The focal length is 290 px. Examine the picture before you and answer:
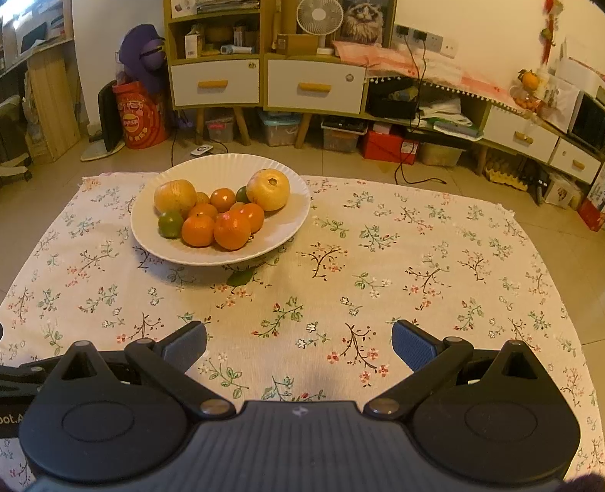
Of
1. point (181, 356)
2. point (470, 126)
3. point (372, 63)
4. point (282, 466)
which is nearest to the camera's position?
point (282, 466)

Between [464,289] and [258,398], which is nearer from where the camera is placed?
[258,398]

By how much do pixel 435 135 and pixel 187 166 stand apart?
104.5cm

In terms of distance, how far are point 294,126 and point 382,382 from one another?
1.09m

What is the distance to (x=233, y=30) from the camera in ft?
2.97

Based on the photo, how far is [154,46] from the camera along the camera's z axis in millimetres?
849

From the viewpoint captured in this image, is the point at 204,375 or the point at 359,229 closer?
the point at 204,375

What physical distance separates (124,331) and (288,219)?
0.21 m

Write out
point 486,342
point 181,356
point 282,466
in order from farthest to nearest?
point 486,342
point 181,356
point 282,466

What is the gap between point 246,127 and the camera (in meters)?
1.15

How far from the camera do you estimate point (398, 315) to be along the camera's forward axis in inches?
10.25

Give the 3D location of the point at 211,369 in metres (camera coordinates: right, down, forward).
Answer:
(-0.076, 0.103, 0.216)

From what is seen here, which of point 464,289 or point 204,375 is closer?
point 204,375

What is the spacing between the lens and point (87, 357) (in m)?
0.06

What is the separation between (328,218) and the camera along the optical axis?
35.6 centimetres

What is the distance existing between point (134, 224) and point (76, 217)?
169 millimetres

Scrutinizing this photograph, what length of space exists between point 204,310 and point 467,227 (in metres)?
0.36

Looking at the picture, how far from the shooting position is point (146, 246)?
25.2cm

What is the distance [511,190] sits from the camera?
1.13m

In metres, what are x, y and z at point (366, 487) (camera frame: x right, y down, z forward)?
(0.011, 0.039, 0.033)

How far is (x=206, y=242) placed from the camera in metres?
0.28

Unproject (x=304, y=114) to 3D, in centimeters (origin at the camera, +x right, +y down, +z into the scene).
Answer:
(0.9, -52.8, 106.8)

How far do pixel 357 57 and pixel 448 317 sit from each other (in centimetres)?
97.7
